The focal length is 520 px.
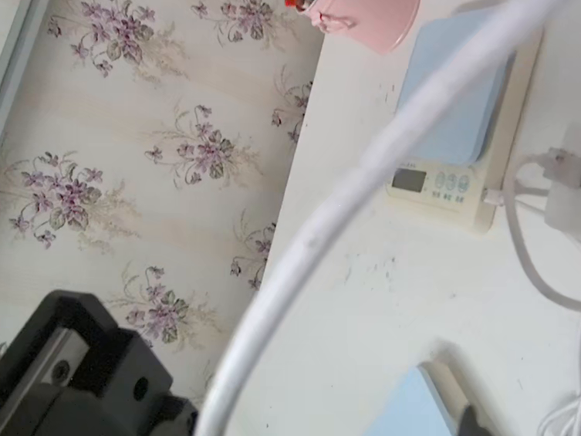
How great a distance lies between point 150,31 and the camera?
744 millimetres

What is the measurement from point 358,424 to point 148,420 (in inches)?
13.78

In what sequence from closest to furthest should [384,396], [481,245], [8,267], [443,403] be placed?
[443,403] → [481,245] → [384,396] → [8,267]

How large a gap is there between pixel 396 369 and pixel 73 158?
50.2 cm

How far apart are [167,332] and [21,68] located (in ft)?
1.272

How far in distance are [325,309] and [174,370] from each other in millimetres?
311

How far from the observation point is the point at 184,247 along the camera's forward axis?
0.785m

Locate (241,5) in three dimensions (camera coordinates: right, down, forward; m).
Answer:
(-0.076, -0.318, 0.801)

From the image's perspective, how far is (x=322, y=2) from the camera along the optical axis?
0.539 meters

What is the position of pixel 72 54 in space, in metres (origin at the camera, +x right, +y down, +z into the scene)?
(-0.295, -0.211, 0.704)

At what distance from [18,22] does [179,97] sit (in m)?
0.223

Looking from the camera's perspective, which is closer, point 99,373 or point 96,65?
point 99,373

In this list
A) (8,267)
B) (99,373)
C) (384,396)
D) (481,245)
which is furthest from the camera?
(8,267)

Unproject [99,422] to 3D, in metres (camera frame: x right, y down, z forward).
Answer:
(-0.044, 0.044, 0.130)

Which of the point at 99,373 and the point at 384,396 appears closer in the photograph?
the point at 99,373

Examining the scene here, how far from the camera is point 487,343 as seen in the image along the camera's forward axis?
38.0 centimetres

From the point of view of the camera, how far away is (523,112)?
0.394 metres

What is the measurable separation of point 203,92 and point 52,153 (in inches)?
8.81

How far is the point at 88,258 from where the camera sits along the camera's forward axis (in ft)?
2.401

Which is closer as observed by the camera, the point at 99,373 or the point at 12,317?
the point at 99,373

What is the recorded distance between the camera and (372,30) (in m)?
0.571

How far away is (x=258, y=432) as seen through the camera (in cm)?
65.9

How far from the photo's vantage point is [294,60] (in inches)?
33.18
